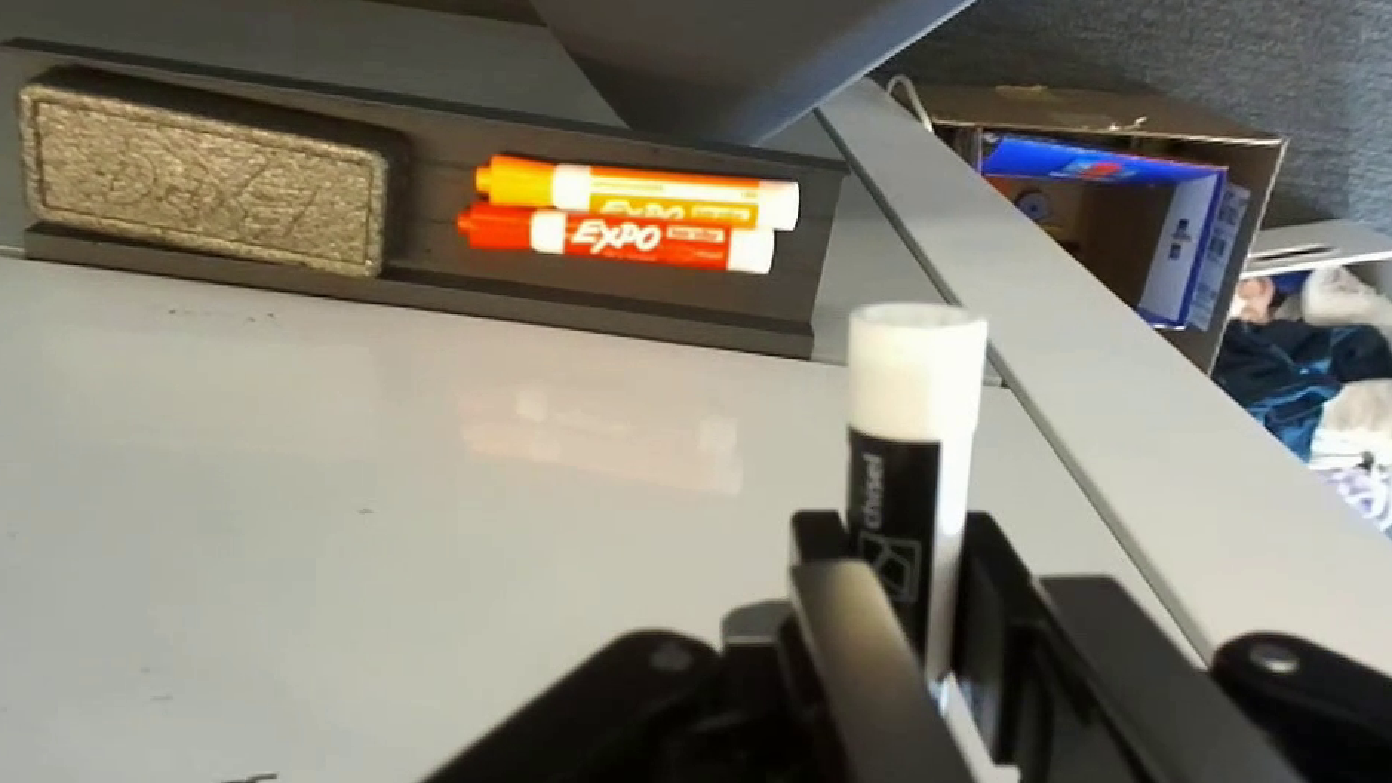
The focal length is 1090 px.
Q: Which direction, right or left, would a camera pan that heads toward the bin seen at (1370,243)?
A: Right
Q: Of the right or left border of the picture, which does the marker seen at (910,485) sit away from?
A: Left
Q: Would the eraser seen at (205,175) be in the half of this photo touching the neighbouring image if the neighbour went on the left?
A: Yes
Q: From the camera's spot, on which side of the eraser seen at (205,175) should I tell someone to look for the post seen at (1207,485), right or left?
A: Right
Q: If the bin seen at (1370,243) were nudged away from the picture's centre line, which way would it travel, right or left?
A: Right
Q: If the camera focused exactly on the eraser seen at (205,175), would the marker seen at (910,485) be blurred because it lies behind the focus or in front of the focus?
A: In front of the focus
